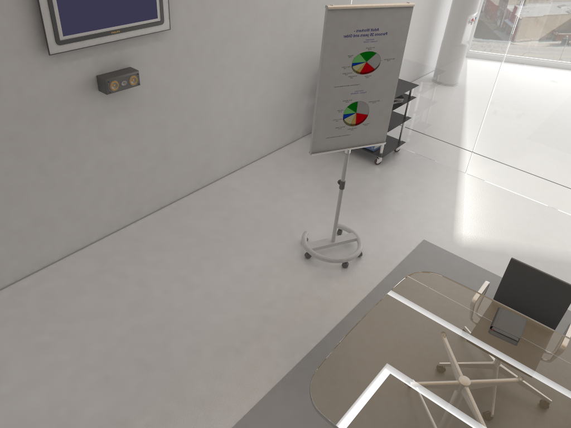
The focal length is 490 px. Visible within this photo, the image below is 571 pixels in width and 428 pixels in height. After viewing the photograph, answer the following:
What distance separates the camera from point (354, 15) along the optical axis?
10.5 ft

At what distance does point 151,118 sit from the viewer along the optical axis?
422 cm

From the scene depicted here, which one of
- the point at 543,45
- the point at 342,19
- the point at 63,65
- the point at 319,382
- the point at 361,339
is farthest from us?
the point at 543,45

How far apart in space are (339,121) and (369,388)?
76.9 inches

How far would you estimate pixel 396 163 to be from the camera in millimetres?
5844

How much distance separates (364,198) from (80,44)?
302cm

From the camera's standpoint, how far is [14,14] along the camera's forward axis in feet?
9.97

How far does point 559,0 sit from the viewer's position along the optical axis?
447 centimetres

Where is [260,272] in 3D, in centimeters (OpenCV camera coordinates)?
(-21, 49, 413)

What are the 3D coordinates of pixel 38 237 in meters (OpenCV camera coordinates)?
(-1.92, 0.18, 3.84)

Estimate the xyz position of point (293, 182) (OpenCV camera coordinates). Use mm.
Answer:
(87, -339, 5324)

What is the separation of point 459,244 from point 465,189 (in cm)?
107

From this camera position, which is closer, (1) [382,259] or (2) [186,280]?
(2) [186,280]

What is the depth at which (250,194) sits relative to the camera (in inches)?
200

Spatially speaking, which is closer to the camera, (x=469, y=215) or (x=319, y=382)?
(x=319, y=382)

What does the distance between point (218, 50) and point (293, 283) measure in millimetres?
2200

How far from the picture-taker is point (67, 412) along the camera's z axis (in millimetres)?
3004

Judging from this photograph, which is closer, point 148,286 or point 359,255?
point 148,286

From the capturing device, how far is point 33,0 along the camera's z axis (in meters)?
3.09

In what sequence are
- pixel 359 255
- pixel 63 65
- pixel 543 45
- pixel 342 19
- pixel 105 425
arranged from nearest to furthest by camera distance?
pixel 105 425, pixel 342 19, pixel 63 65, pixel 359 255, pixel 543 45

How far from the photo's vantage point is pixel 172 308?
147 inches

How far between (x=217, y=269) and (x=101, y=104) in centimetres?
158

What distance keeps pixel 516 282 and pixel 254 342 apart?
1.83 metres
